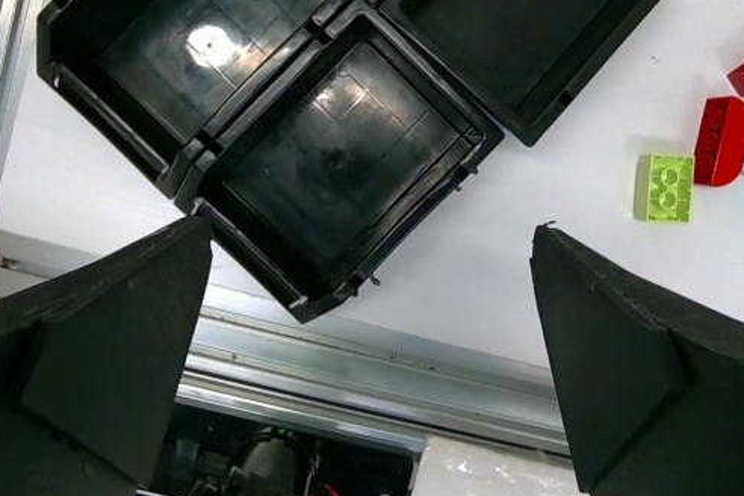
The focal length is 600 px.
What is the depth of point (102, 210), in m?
0.421
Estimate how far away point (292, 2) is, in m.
0.415
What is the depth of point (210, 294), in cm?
43.6
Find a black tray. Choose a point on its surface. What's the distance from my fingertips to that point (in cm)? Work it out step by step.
Where the fingertips would meet: pixel (367, 235), depth ≈ 14.9 cm
Black tray: pixel (356, 144), depth ≈ 42.2 cm
Forward = object depth - fingertip depth = 42.2 - 14.9 = 27.3 cm
Right of the fingertips ≈ -1.9 cm
Down from the fingertips ≈ -3.4 cm
Straight-line distance = √(forward² + right² + down²) = √(27.3² + (-1.9)² + (-3.4)²) = 27.6 cm
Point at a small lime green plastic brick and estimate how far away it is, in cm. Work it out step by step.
Pixel: (666, 177)
Opposite edges: (662, 222), (665, 157)
Size in the image = √((665 - 662)² + (222 - 157)²) = 65 px
Actual size ≈ 4.6 cm
Distance = focal length × actual size / size in the image = 600 × 4.6 / 65 = 42.5 cm
